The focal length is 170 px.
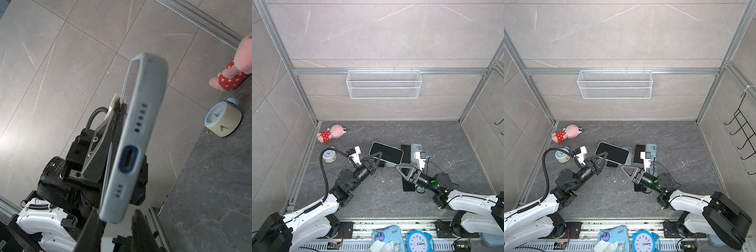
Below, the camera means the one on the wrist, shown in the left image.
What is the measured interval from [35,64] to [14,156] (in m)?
0.37

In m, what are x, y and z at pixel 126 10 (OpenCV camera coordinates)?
(0.002, -0.459, 0.712)

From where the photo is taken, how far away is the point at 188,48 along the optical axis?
0.73m

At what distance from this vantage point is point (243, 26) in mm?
661

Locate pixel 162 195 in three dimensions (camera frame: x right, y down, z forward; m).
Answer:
(0.149, 0.266, 0.729)

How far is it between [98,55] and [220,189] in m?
0.61

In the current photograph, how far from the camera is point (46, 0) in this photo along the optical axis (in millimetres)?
694

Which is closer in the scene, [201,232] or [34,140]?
[201,232]

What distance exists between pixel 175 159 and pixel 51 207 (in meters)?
0.52

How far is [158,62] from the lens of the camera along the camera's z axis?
0.06 metres

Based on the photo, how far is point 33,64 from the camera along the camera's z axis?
2.274ft

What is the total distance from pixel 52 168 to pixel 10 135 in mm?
561

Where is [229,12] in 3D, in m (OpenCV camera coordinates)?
(0.381, -0.395, 0.641)

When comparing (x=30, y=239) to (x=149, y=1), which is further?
(x=149, y=1)

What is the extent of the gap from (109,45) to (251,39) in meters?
0.48

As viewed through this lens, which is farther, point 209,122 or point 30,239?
point 209,122

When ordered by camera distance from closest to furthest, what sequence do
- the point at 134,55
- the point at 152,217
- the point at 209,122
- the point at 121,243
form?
the point at 121,243
the point at 209,122
the point at 152,217
the point at 134,55

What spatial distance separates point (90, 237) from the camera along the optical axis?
7.2 cm

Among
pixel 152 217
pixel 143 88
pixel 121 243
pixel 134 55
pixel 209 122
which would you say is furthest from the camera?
pixel 134 55

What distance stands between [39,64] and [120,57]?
0.34 meters

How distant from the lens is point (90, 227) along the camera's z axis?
0.254 ft

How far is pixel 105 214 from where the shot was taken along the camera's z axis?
7.7 centimetres

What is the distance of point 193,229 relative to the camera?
1.433 feet
